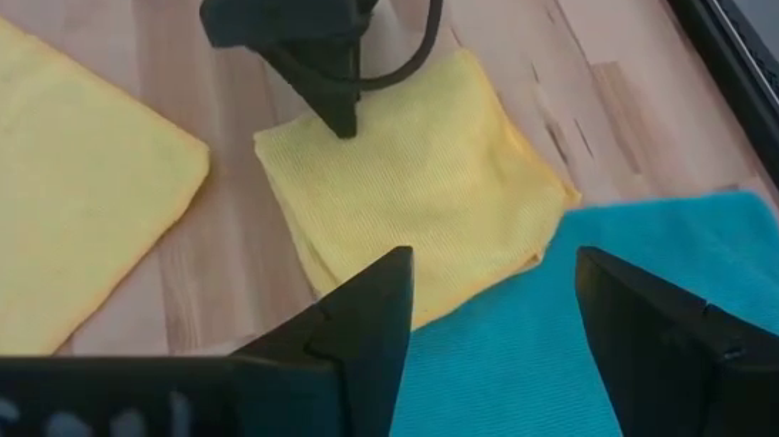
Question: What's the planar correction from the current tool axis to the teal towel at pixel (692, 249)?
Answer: right 146 mm, then down 90 mm

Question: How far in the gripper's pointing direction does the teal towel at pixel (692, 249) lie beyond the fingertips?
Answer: about 171 mm

